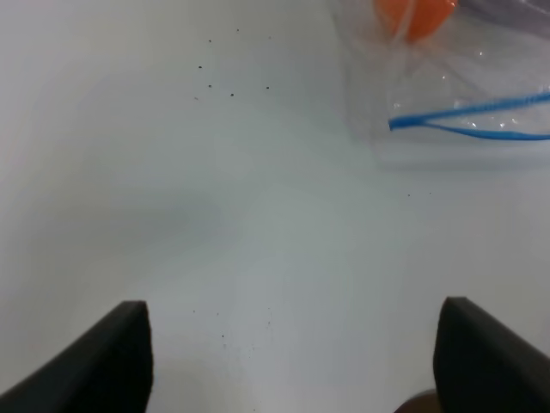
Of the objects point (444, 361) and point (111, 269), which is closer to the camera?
point (444, 361)

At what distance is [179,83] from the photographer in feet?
1.563

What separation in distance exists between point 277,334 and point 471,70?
311 millimetres

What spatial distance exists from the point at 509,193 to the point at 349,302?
181mm

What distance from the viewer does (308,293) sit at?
43.2cm

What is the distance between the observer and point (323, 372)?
16.00 inches

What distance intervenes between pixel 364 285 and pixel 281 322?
7.7 cm

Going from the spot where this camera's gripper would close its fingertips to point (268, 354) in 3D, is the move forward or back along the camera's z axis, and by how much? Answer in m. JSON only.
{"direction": "forward", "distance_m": 0.288}

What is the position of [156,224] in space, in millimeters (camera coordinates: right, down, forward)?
(-104, 12, 440)

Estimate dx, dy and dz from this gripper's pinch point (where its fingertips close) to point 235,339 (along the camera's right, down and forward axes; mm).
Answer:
(-39, 73, 292)

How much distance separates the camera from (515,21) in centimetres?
52.1

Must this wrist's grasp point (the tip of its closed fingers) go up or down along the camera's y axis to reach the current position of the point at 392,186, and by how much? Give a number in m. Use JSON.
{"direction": "up", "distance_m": 0.051}

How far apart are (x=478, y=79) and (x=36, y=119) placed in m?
0.407

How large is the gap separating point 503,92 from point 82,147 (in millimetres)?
391

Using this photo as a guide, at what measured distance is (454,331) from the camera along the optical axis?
11.0cm

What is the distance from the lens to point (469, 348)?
0.103 meters

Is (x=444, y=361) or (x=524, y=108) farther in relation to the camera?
(x=524, y=108)

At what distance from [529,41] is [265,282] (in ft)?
1.158

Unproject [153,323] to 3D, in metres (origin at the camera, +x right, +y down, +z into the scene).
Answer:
(-0.101, 0.091, 0.417)

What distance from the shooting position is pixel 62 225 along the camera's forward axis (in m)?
0.433

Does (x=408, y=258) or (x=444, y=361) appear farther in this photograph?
(x=408, y=258)

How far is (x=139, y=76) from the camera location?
18.73 inches

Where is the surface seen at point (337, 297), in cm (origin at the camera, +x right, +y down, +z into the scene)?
(4.8, 7.3, 43.3)

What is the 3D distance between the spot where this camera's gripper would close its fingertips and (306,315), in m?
0.308

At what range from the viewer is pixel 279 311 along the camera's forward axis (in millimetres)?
425
